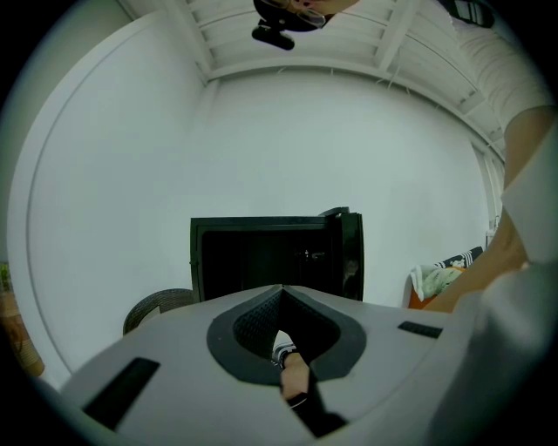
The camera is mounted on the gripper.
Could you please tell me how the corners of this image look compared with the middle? The corners are much darker than the middle, fading to black.
Work out how far the spot at pixel column 302, row 110 is from the camera's viewpoint. Give it in inches. Round it. 36 inches
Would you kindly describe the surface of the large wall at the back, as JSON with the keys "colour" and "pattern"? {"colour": "white", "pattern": "plain"}
Let me know the depth of the spot at pixel column 392, row 147. Give it in inches. Round it. 34 inches
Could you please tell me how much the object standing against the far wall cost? I'm sorry, but its price can't be told from the photo.
depth from camera for the spot at column 261, row 258
Give it in inches. Round it. 23 inches
